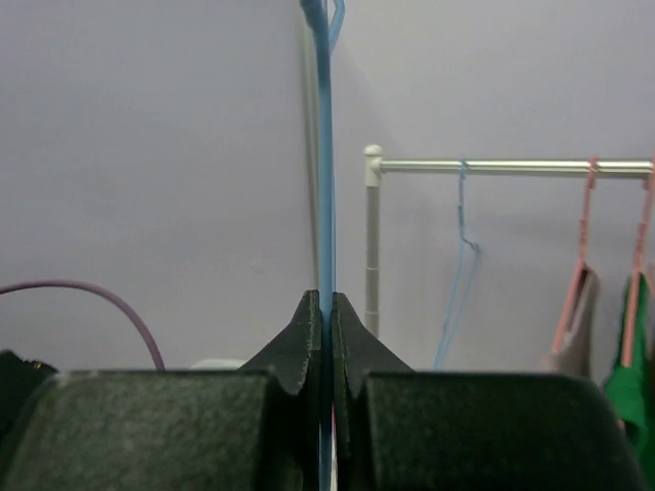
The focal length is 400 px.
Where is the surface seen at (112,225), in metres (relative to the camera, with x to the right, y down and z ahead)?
(-0.409, -0.045, 0.741)

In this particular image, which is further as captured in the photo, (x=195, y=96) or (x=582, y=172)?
(x=195, y=96)

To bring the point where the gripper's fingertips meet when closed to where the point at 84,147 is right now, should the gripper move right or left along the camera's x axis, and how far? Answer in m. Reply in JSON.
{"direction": "left", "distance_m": 0.429}

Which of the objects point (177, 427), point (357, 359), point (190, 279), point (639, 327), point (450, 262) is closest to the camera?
point (177, 427)

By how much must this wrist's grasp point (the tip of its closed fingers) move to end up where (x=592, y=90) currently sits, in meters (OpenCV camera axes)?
(0.374, -0.247, 0.416)

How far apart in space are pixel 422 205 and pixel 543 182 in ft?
0.777

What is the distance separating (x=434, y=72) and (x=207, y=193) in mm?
511

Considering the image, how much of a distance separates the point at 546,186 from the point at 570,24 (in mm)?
233

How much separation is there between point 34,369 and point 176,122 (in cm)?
60.1

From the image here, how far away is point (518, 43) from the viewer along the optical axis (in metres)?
0.626

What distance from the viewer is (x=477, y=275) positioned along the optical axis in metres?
0.741

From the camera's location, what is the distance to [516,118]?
2.134 feet

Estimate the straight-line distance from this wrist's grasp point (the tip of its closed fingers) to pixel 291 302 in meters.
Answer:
0.907

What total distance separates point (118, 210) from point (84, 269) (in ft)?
0.404

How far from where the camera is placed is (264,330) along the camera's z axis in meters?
1.003

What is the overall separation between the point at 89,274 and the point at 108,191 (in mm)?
156

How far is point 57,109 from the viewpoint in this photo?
0.659 meters

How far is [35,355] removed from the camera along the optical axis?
0.696 metres

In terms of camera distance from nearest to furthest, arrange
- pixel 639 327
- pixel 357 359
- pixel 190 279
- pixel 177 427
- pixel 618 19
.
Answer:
pixel 177 427, pixel 357 359, pixel 639 327, pixel 618 19, pixel 190 279

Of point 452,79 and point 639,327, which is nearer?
point 639,327

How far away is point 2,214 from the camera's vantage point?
2.082 feet

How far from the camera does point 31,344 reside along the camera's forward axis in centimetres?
69.0

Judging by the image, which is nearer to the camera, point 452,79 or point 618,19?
point 618,19

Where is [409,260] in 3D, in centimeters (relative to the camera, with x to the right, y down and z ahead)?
(16.7, 2.2, 85.7)

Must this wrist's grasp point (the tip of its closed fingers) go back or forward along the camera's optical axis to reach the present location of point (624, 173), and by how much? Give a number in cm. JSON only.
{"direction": "forward", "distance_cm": 23.3}

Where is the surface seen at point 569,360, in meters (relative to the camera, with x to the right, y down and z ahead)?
(0.215, 0.100, 0.358)

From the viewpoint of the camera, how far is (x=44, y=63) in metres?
0.639
